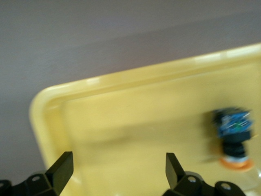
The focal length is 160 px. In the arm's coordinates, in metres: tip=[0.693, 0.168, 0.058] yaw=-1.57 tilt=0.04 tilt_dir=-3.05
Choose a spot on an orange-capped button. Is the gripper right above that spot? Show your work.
Orange-capped button: pixel (232, 136)
Where the gripper would land: (123, 134)
Error right in the picture ≈ 0.140 m
Error up in the picture ≈ 0.004 m
Picture right, in the arm's axes = (cos(yaw), sin(yaw)) = (cos(-1.57), sin(-1.57)) = (0.001, -1.000)
Picture up, in the arm's axes = (-sin(yaw), cos(yaw)) = (1.000, 0.001)
Move = error right × picture right + error up × picture up = 0.140 × (0.001, -1.000) + 0.004 × (1.000, 0.001) = (0.004, -0.140) m
Target = tip + move = (0.693, 0.168) + (0.004, -0.140) = (0.697, 0.028) m
Distance to move = √(0.004² + (-0.140)²) = 0.140 m
Lined up (within 0.02 m)? 0.140 ≥ 0.02, so no
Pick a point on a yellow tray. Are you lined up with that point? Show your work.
Yellow tray: pixel (122, 77)
Where the gripper would land: (123, 134)
Error right in the picture ≈ 0.002 m
Error up in the picture ≈ 0.080 m
Picture right, in the arm's axes = (cos(yaw), sin(yaw)) = (cos(-1.57), sin(-1.57)) = (0.001, -1.000)
Picture up, in the arm's axes = (-sin(yaw), cos(yaw)) = (1.000, 0.001)
Move = error right × picture right + error up × picture up = 0.002 × (0.001, -1.000) + 0.080 × (1.000, 0.001) = (0.080, -0.002) m
Target = tip + move = (0.693, 0.168) + (0.080, -0.002) = (0.773, 0.166) m
Distance to move = √(0.080² + (-0.002)²) = 0.080 m
Lined up (within 0.02 m)? 0.080 ≥ 0.02, so no
